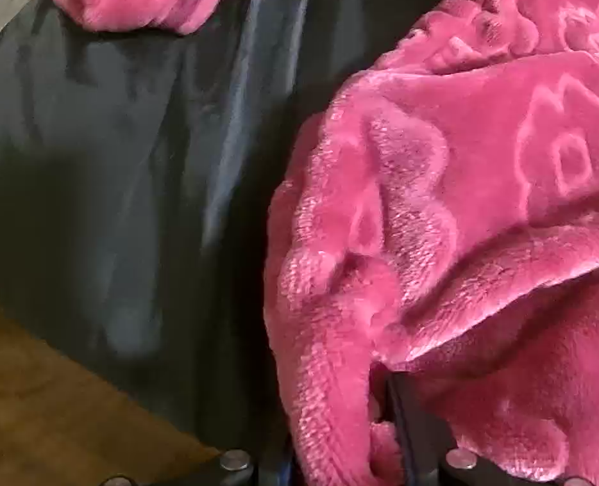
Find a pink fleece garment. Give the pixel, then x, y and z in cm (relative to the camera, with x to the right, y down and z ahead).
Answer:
(533, 207), at (7.8, -1.4, 11.6)

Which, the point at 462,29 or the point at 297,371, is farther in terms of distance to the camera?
the point at 462,29

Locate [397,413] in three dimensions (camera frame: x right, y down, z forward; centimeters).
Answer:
(2.4, 4.3, 9.1)

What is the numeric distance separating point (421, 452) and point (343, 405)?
0.074 feet

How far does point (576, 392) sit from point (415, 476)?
0.200 ft

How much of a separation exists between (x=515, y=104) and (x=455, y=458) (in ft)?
0.39

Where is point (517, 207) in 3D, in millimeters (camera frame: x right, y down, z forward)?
(71, -13, 116)

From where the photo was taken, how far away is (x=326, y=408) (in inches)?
3.40

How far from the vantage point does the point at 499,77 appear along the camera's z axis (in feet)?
0.41

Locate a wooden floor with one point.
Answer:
[33, 412]

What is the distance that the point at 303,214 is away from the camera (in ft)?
0.37

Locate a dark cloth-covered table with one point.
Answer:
[84,181]

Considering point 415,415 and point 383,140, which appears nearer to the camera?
point 415,415

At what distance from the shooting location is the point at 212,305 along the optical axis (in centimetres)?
15.0

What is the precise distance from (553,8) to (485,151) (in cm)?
10.6

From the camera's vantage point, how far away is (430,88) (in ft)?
0.42

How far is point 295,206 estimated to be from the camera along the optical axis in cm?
11.8

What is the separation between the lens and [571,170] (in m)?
0.12

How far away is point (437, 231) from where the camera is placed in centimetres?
11.5
